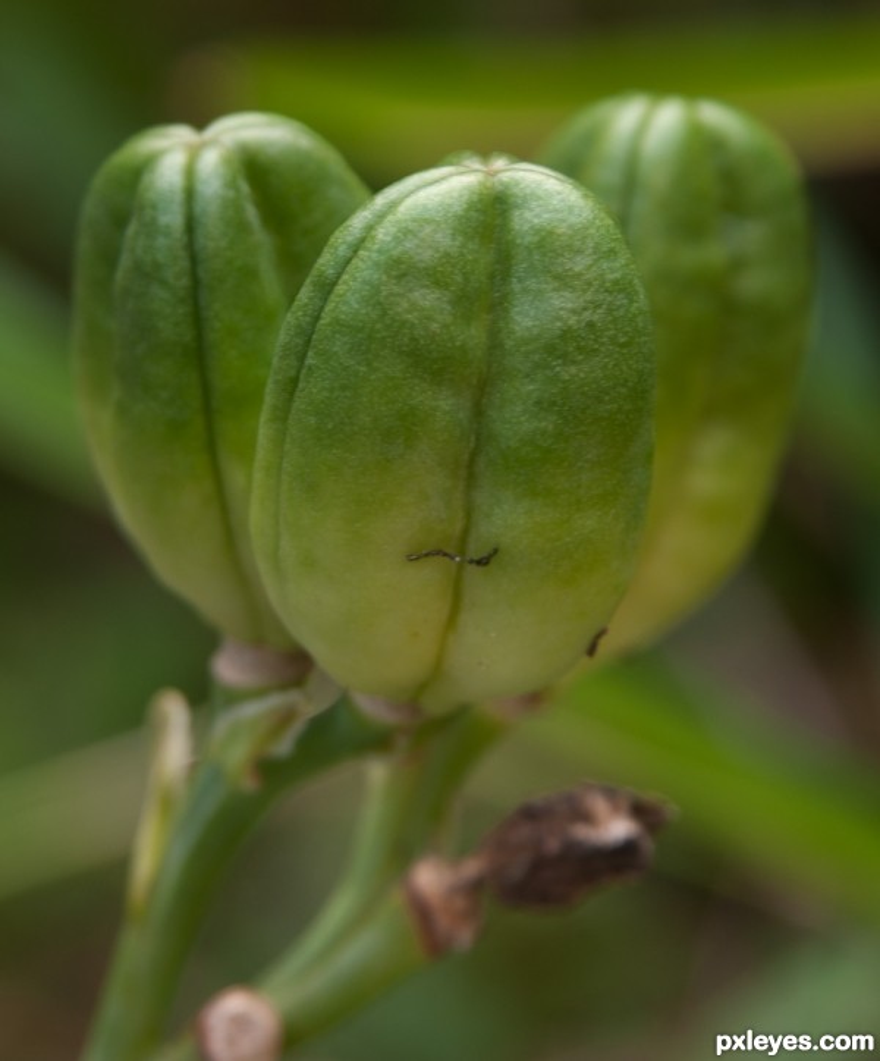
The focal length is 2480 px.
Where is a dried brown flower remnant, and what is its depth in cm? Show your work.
Position in the image: (534, 860)
Edge pixels: (414, 916), (663, 804)
Span in pixels = sqrt((663 - 414)^2 + (916 - 804)^2) = 273 px
Real span ≈ 1.3 cm
Depth = focal length * real span / span in pixels = 2480 * 1.3 / 273 = 11.8 cm
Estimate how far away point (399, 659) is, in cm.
10.7
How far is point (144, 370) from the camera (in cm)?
10.9
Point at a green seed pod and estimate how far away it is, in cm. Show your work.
Position in the image: (704, 323)
Edge pixels: (695, 103), (709, 592)
Span in pixels = sqrt((709 - 695)^2 + (592 - 103)^2) = 489 px
Real span ≈ 2.3 cm
Depth = focal length * real span / span in pixels = 2480 * 2.3 / 489 = 11.7 cm
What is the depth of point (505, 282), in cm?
10.0
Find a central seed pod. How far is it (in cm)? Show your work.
Position in the image: (459, 438)
Edge pixels: (411, 702), (508, 165)
Span in pixels = sqrt((508 - 411)^2 + (702 - 165)^2) = 546 px
Real span ≈ 2.2 cm
Depth = focal length * real span / span in pixels = 2480 * 2.2 / 546 = 10.0 cm
